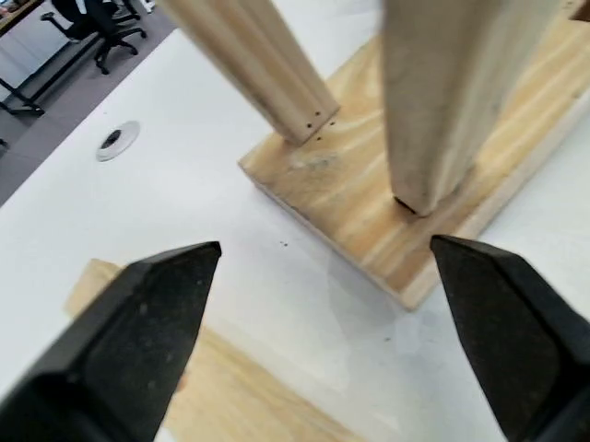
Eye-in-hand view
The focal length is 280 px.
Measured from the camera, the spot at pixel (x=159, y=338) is 2.5 inches away.
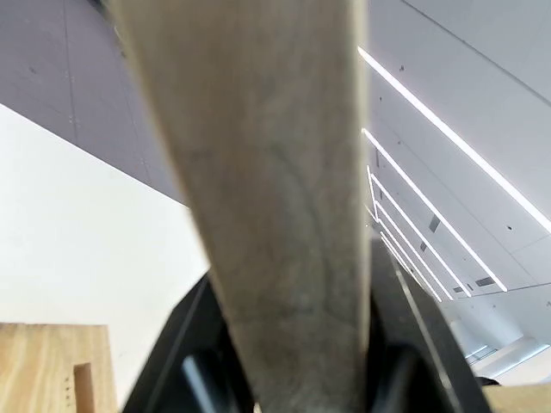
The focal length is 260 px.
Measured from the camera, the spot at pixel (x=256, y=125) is 1.6 inches away.
